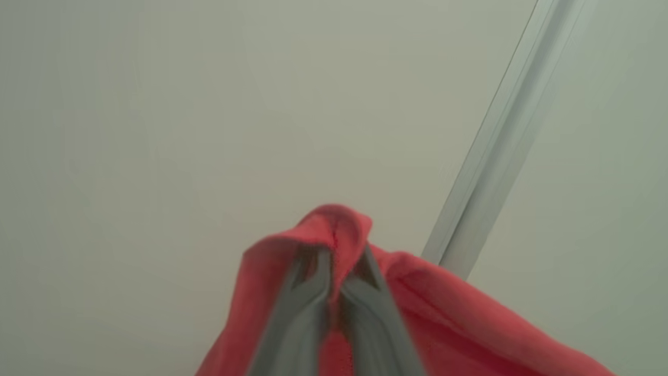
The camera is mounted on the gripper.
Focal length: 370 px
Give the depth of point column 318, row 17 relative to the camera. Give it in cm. 30.5 cm.
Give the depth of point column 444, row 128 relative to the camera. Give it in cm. 35.9 cm.
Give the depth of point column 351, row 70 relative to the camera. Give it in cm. 31.8 cm.
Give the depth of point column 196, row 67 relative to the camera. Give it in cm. 29.0 cm.
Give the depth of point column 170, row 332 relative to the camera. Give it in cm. 33.3 cm.
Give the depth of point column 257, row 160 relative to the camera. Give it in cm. 31.5 cm.
